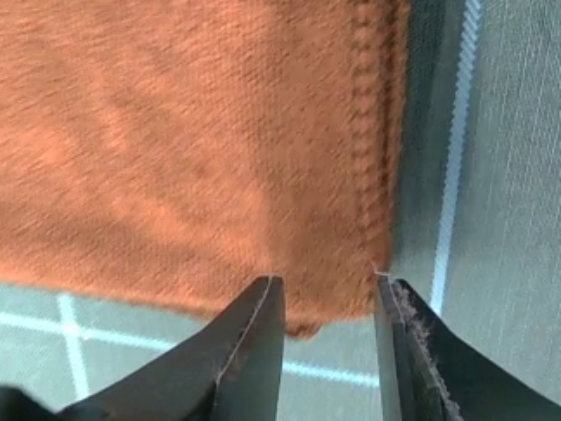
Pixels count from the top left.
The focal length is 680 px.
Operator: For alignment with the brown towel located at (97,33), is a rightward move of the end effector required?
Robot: No.
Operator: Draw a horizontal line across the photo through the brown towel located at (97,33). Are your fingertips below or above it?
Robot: Below.
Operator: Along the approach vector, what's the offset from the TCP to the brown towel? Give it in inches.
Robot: 1.3
